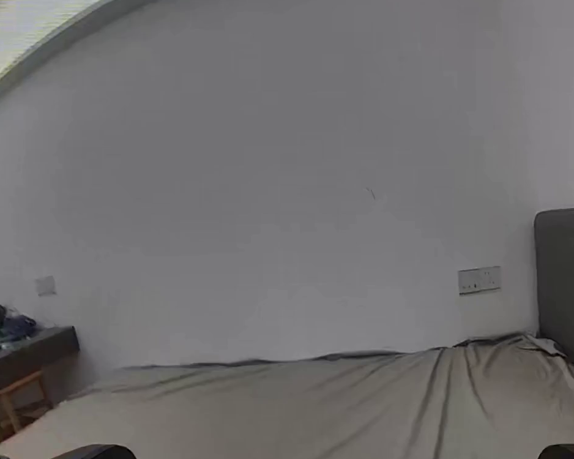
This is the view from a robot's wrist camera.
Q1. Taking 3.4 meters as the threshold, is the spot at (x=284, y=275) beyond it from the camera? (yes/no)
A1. No

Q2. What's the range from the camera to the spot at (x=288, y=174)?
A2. Around 1.37 meters.

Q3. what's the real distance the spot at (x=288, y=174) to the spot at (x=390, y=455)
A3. roughly 1.05 meters

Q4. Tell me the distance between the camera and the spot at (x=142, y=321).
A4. Close to 1.55 meters.

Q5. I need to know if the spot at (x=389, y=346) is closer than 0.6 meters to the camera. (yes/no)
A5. No

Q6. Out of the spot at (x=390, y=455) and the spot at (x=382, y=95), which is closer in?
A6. the spot at (x=390, y=455)

